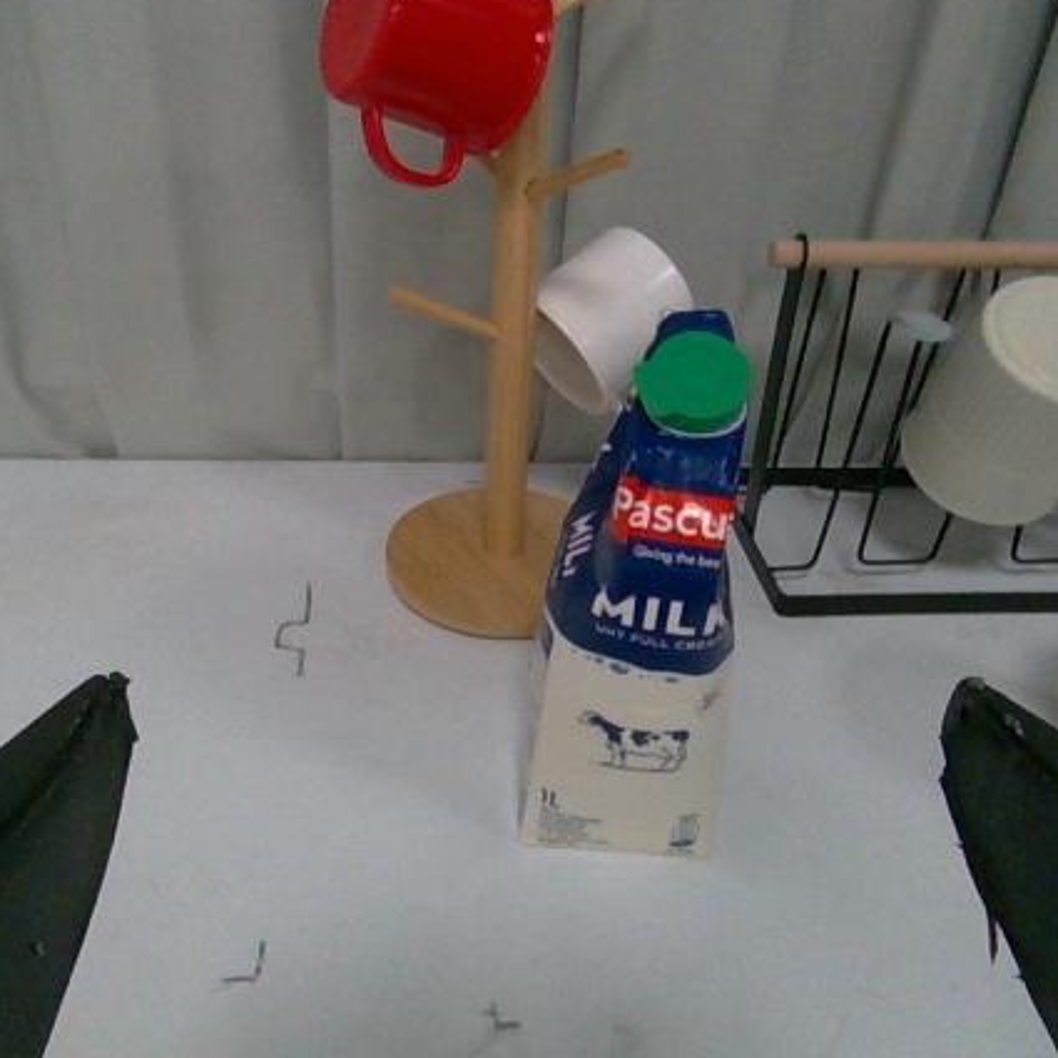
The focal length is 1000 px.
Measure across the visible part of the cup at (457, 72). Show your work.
Real size ≈ 9.1 cm
Opposite edges: (321, 28), (534, 97)
Size in pixels = √((534 - 321)² + (97 - 28)²) = 224 px
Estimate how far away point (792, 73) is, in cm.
50.0
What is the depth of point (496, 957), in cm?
35.2
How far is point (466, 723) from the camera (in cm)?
44.9
